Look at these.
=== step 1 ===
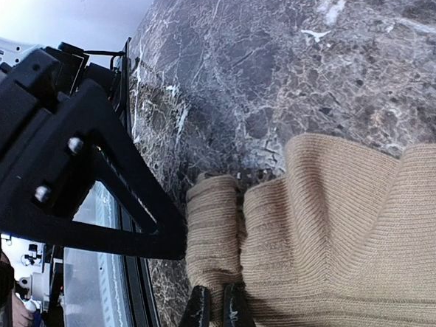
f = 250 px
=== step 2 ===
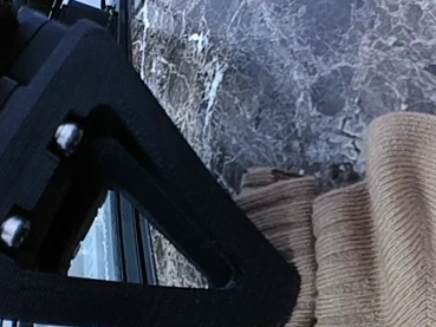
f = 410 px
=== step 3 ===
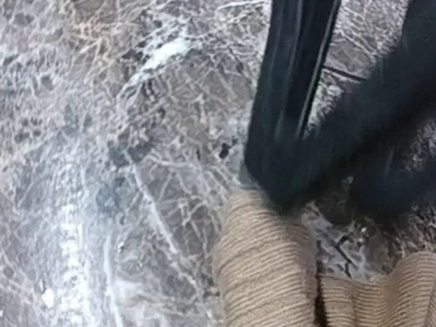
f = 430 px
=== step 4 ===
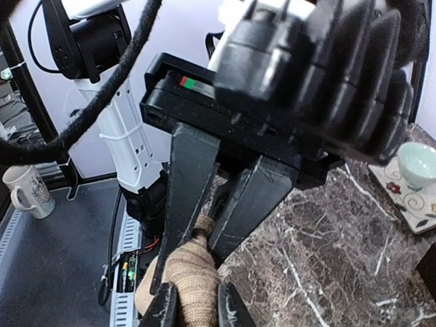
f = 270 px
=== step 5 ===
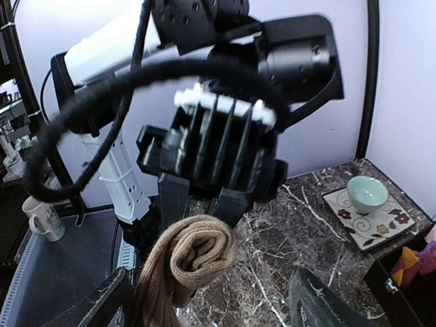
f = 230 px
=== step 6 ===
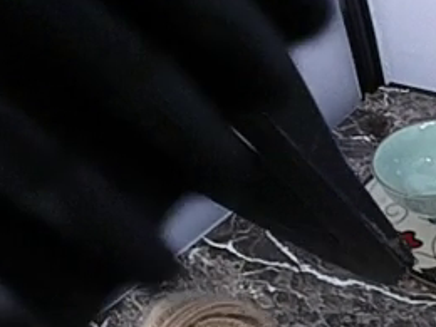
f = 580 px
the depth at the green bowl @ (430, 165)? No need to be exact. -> Approx. 57 centimetres
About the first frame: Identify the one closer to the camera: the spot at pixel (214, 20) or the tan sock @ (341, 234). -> The tan sock @ (341, 234)
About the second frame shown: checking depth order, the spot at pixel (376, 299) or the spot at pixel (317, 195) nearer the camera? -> The spot at pixel (376, 299)
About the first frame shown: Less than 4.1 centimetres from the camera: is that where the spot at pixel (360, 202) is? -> No
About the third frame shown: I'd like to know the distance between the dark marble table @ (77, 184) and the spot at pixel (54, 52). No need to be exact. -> Approx. 6 centimetres
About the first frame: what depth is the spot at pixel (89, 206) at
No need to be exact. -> Approx. 37 centimetres
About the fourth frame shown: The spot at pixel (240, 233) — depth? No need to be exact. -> Approx. 12 centimetres
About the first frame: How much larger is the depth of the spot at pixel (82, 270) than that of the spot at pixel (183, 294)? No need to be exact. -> Approx. 21 centimetres
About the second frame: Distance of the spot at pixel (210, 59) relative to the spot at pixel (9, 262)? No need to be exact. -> Approx. 15 centimetres
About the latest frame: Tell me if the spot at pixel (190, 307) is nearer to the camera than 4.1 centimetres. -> No
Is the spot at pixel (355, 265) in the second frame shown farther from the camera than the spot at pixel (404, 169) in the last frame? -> No
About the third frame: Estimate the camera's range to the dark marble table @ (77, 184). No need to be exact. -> Approx. 13 centimetres
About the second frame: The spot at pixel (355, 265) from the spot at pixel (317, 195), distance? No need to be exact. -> Approx. 3 centimetres
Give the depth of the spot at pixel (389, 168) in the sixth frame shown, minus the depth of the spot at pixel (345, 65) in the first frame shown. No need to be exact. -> 48 centimetres
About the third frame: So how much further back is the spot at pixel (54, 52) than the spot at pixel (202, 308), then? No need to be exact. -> Approx. 4 centimetres
